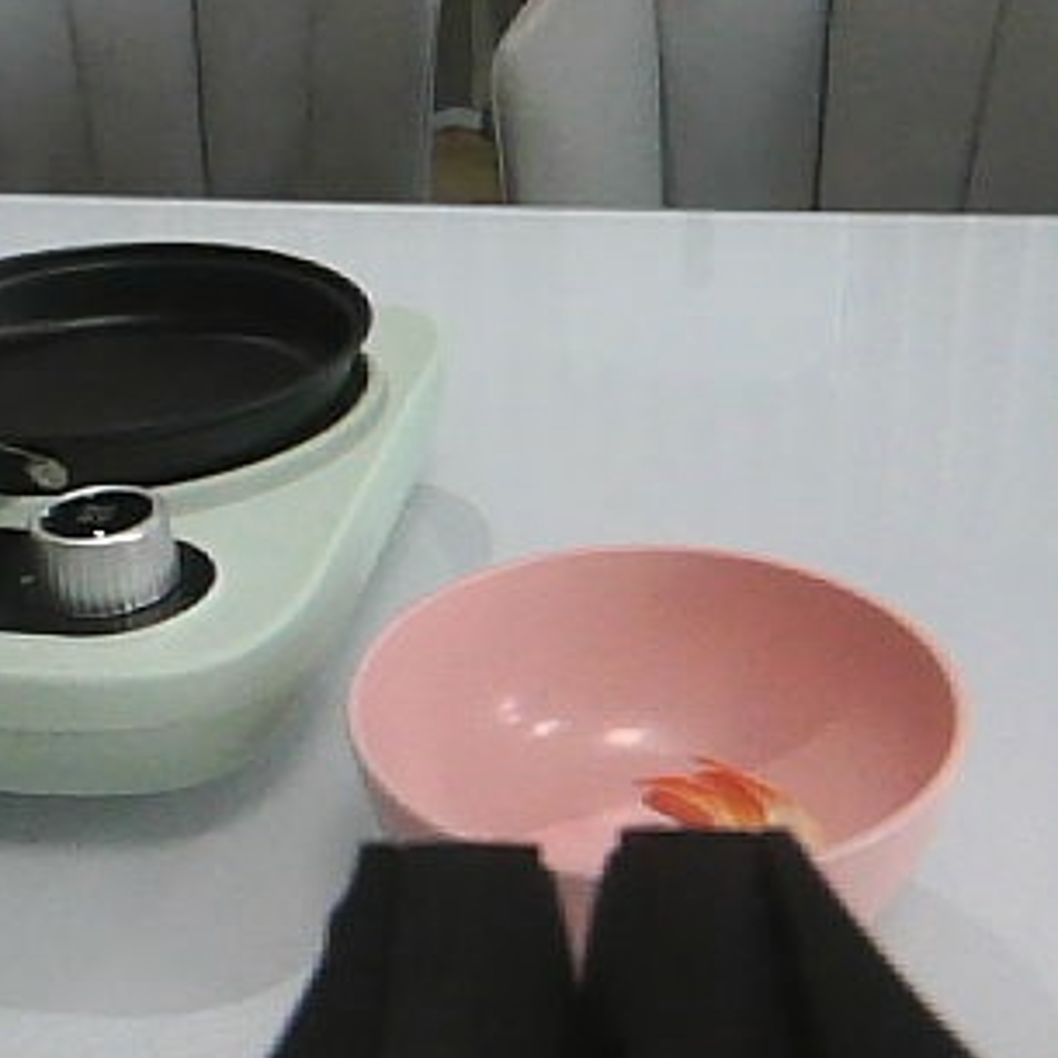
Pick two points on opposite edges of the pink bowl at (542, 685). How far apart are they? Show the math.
True size ≈ 12.7 cm
Edge pixels: (359, 755), (958, 719)
Size in pixels = √((958 − 359)² + (755 − 719)²) = 600 px
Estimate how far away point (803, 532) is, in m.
0.566
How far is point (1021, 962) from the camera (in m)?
0.376
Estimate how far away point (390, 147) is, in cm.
171.7
